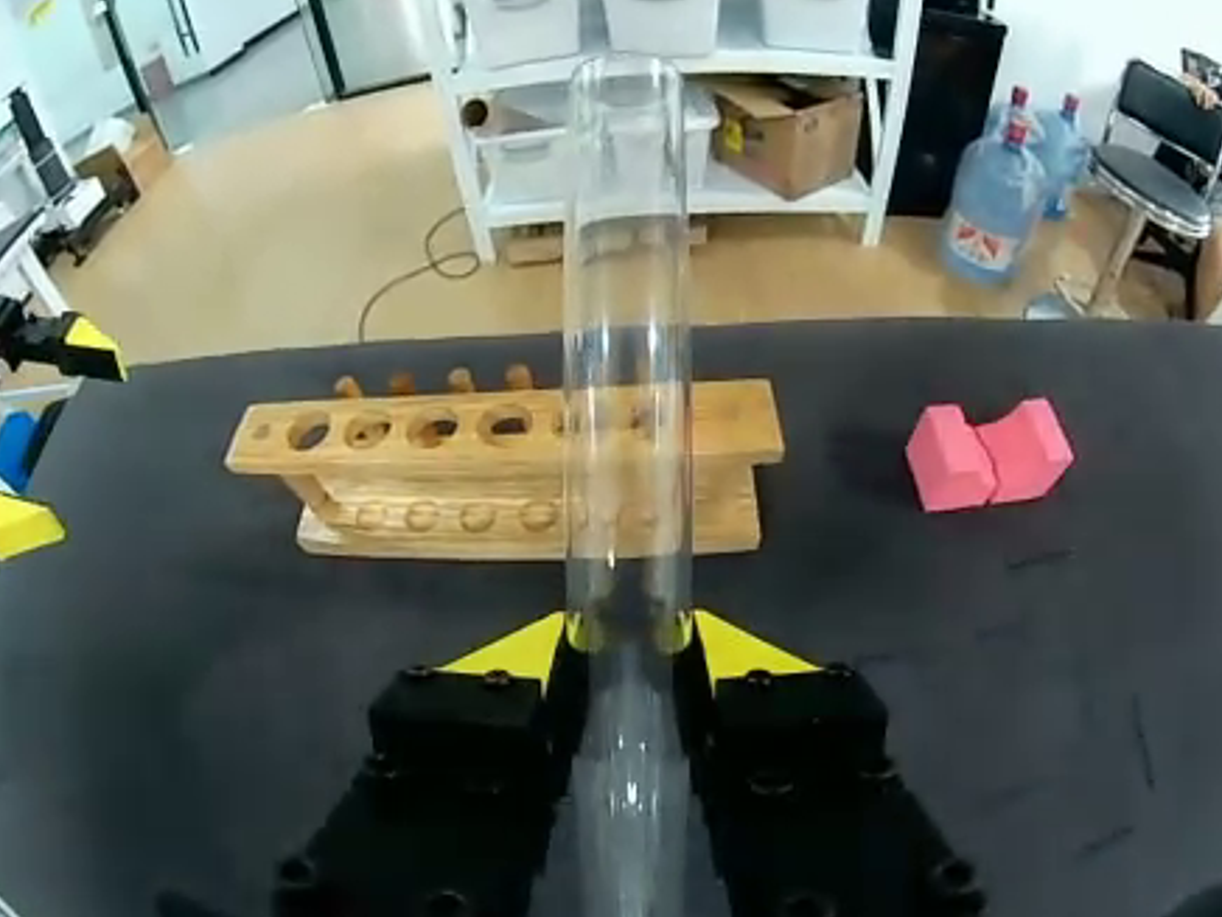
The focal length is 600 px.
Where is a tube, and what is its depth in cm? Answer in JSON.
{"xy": [623, 214], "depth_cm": 9.9}
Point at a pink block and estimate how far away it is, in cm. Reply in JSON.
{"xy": [954, 472], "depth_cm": 25.6}
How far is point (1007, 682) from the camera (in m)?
0.22
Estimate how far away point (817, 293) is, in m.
1.52
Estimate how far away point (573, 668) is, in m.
0.09
